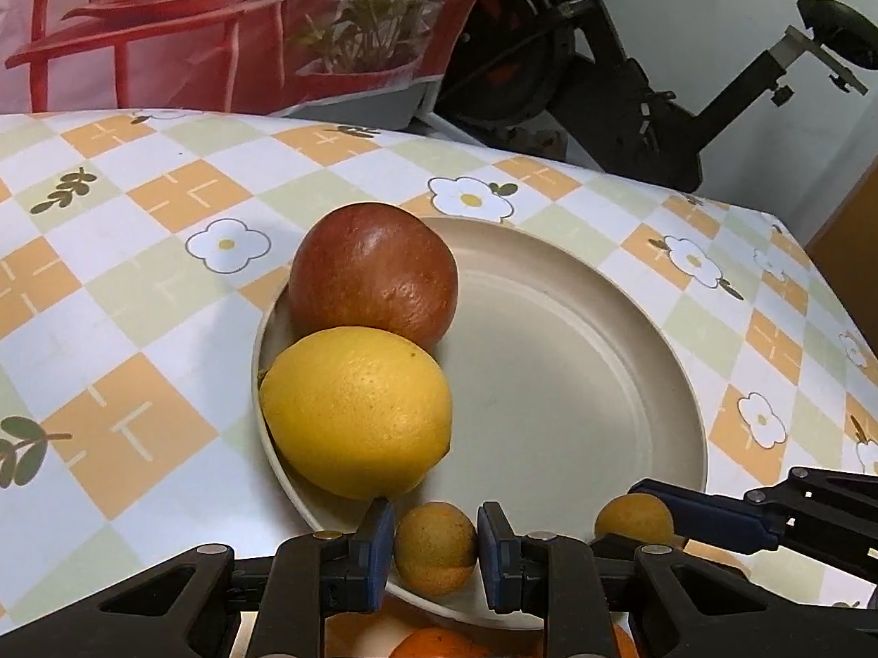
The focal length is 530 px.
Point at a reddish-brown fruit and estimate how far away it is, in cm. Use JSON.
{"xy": [373, 276], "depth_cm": 17.6}
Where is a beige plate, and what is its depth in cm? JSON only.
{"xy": [584, 364], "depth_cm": 25.2}
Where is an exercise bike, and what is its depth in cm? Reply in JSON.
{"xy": [617, 106], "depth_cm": 98.2}
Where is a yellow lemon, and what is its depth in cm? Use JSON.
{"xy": [355, 411], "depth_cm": 15.2}
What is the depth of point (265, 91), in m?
0.774
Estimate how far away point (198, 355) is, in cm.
20.6
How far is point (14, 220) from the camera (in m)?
0.217
